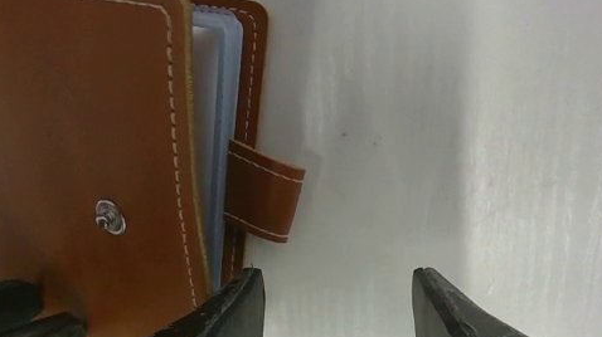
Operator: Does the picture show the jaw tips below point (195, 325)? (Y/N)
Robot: N
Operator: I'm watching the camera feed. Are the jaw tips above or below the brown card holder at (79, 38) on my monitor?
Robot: below
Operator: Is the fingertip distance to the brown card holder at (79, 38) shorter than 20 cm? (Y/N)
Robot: Y
